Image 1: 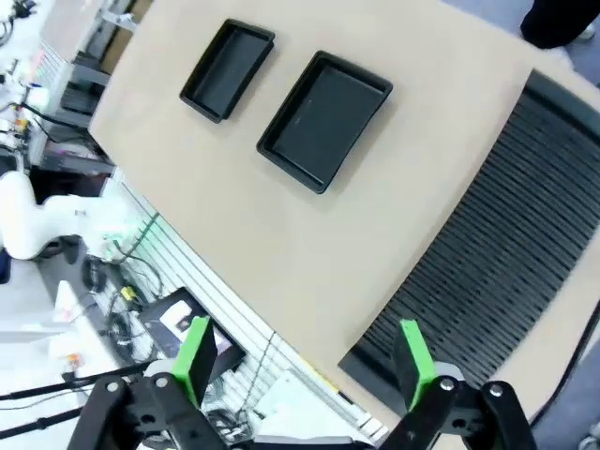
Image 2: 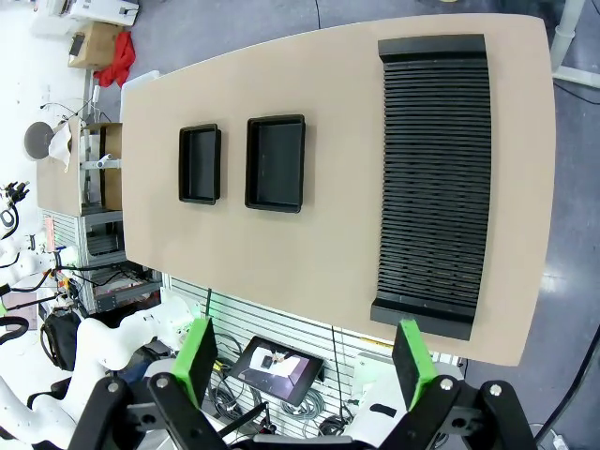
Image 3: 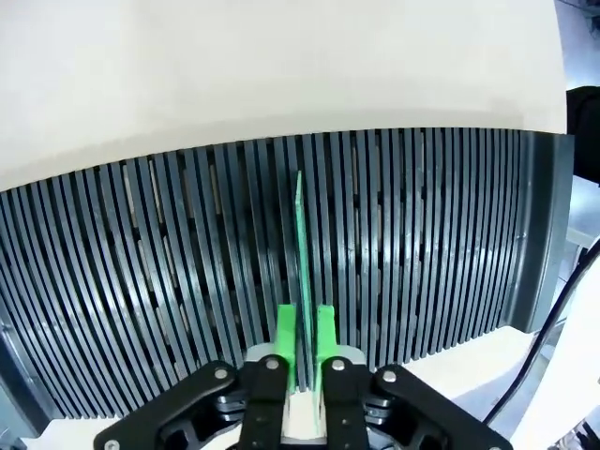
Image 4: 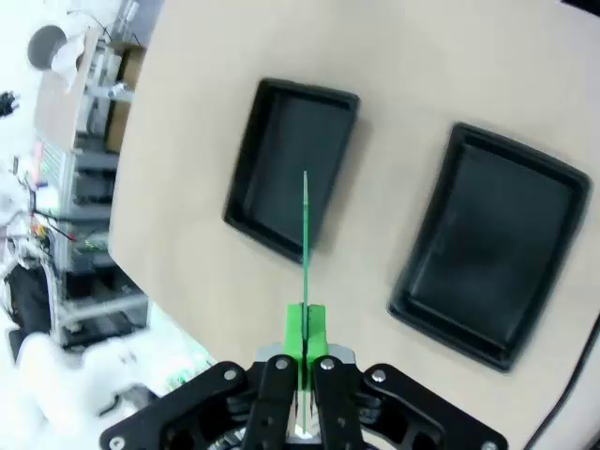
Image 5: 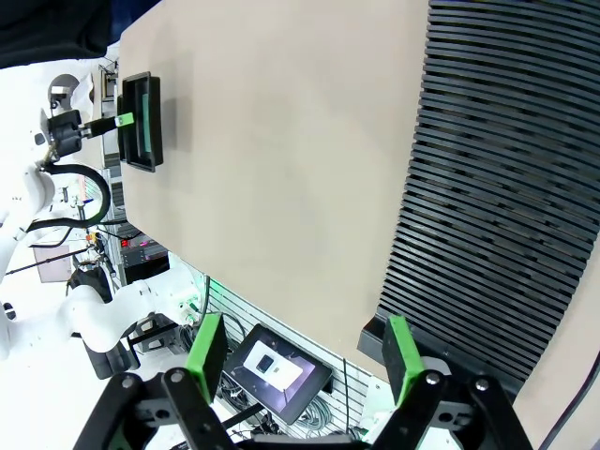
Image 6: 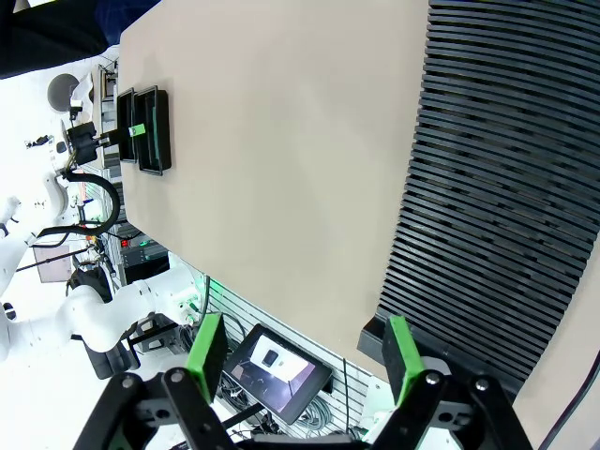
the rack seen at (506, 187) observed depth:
23.7 centimeters
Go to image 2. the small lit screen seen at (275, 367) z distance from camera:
87.3 centimeters
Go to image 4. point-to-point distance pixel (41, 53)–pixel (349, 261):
187.8 centimeters
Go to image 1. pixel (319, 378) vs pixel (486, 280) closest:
Pixel (486, 280)
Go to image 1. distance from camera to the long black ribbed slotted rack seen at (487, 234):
37.5 centimeters
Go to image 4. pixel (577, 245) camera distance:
23.2 centimeters
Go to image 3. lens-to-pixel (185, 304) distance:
18.9 centimeters
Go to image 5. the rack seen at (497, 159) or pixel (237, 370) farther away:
Pixel (237, 370)
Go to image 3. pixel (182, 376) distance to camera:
20.3 centimeters
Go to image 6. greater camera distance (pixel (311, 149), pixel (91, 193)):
Pixel (91, 193)
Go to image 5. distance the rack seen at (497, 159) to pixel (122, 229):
210.4 centimeters
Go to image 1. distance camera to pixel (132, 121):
71.9 centimeters
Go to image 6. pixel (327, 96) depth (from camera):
36.2 centimeters
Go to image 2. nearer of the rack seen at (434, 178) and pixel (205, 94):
The rack seen at (434, 178)
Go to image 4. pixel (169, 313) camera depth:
56.8 centimeters
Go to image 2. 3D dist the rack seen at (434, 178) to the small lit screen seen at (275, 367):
65.3 centimeters
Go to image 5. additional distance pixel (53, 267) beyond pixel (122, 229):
53.5 centimeters
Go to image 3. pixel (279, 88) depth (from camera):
18.7 centimeters
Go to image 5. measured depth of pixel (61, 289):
267.4 centimeters
